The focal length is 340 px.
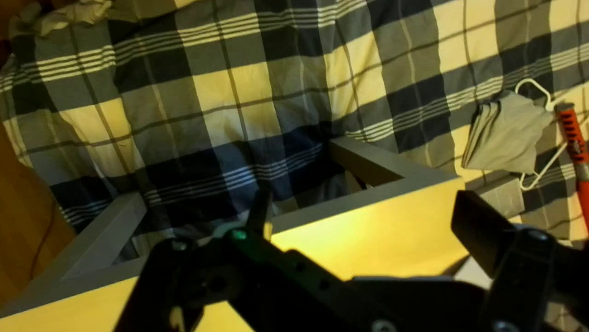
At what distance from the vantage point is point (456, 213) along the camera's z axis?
0.16 m

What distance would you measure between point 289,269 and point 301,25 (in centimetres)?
56.4

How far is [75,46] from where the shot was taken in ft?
1.91

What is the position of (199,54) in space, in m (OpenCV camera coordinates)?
(-0.168, -0.194, 0.582)

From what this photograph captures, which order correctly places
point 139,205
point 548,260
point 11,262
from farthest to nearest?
point 11,262 > point 139,205 > point 548,260

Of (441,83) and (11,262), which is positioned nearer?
(441,83)

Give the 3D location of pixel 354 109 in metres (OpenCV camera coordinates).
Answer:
(0.109, -0.111, 0.644)

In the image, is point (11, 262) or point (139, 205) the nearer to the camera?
point (139, 205)

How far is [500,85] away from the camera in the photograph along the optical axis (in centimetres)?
64.9

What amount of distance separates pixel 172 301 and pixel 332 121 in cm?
58.4

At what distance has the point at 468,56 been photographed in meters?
0.63

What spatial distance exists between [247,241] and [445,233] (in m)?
0.30

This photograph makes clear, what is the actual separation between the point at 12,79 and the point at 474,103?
0.86 metres

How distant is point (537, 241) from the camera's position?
11.1 centimetres

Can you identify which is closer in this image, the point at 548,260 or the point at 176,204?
the point at 548,260

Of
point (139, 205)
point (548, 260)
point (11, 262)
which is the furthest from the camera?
point (11, 262)

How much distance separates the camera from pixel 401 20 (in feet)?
2.00

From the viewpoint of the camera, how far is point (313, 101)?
627mm

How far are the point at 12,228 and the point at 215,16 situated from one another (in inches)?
46.28

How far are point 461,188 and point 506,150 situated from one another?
0.41 meters

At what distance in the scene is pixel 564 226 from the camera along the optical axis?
0.76 meters

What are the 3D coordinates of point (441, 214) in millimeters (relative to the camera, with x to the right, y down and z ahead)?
(149, 48, 348)

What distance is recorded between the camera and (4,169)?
3.775ft
